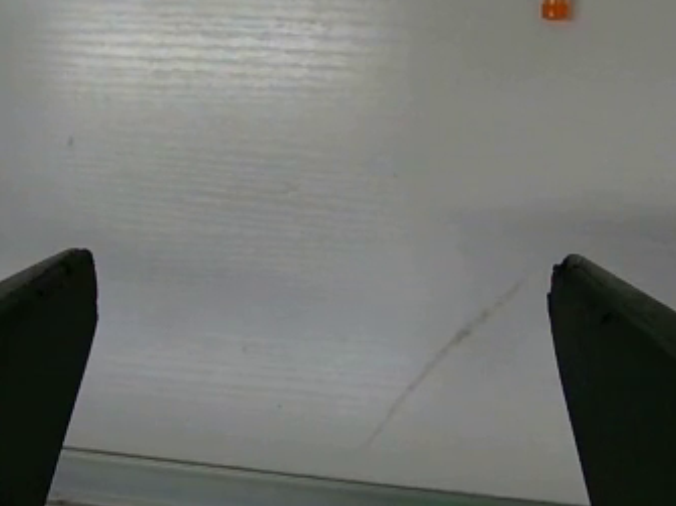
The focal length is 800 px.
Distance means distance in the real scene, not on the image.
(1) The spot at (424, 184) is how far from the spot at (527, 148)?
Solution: around 4.1 cm
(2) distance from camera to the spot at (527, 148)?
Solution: around 29.0 cm
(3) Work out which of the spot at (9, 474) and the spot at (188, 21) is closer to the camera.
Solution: the spot at (9, 474)
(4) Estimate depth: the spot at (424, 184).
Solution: around 30.2 cm
